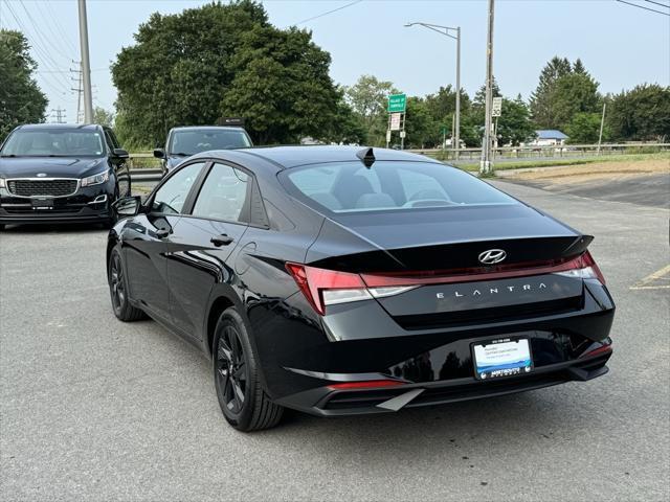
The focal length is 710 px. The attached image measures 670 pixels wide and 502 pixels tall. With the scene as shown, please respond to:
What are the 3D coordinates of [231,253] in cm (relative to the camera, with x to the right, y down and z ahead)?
(-57, 1, 389)

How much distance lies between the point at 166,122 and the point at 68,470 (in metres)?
52.0

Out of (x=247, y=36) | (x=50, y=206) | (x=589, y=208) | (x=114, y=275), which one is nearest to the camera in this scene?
(x=114, y=275)

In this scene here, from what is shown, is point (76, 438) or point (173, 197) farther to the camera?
point (173, 197)

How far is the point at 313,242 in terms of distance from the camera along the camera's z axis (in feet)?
11.0

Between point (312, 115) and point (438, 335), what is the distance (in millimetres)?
50942

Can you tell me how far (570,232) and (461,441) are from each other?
1218mm

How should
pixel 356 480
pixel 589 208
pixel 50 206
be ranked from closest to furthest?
pixel 356 480 → pixel 50 206 → pixel 589 208

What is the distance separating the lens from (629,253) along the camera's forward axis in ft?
32.2

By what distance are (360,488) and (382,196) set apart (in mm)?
1599

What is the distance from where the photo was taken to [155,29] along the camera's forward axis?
55.7 meters

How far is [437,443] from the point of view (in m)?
3.66

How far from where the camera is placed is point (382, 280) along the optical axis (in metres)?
3.12

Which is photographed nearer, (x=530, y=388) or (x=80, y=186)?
(x=530, y=388)

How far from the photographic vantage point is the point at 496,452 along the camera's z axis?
3.56 meters

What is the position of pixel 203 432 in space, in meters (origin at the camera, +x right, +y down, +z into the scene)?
(-0.71, 0.98, 3.83)

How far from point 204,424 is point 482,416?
1.57 metres

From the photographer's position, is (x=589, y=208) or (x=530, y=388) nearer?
(x=530, y=388)

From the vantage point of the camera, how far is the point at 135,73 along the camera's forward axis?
54656mm

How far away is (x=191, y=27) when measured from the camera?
55594 millimetres

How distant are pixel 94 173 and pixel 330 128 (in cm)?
4456

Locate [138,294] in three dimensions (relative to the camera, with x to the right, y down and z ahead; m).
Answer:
(-1.55, 0.34, 5.58)

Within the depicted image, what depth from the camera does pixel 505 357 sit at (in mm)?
3266
